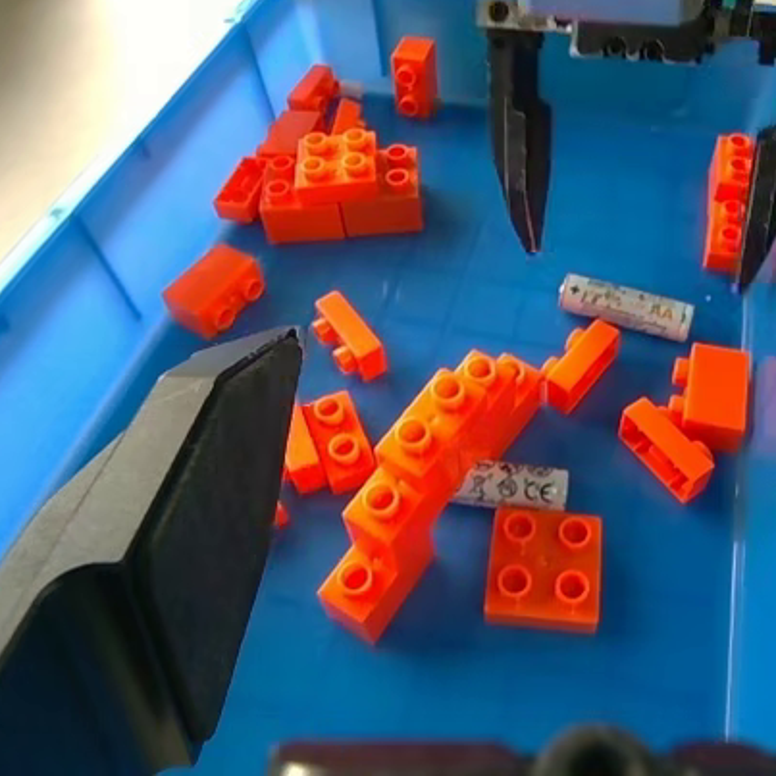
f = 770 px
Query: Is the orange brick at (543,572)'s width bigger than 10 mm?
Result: Yes.
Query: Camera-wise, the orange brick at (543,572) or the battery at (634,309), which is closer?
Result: The orange brick.
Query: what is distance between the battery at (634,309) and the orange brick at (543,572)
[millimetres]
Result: 98 mm.
